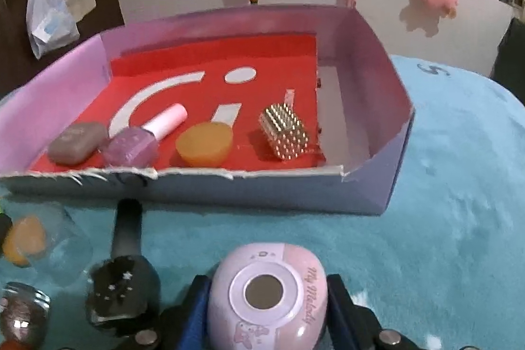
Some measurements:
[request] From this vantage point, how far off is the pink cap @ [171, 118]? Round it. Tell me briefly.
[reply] Its depth is about 8 inches.
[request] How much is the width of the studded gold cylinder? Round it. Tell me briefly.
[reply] Maybe 1 inch.
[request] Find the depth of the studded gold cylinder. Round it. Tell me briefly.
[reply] Approximately 7 inches.
